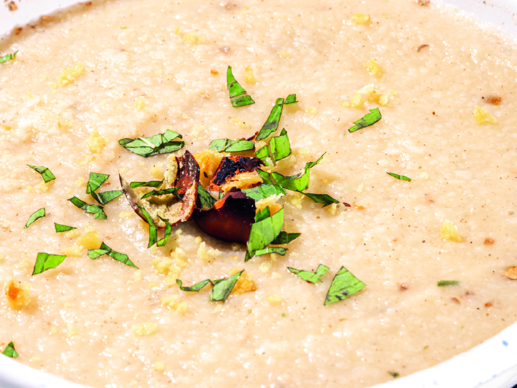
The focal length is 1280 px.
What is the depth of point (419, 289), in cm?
24.0
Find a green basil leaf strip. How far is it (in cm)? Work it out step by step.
Position in the image: (153, 143)
Opposite edges: (118, 143), (183, 142)
Size in pixels = √((183 - 118)² + (143 - 142)²) = 65 px
True size ≈ 1.4 cm
Distance from the camera = focal length · true size / size in pixels = 1280 · 1.4 / 65 = 27.6 cm
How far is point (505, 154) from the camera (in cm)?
26.2
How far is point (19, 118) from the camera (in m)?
0.277
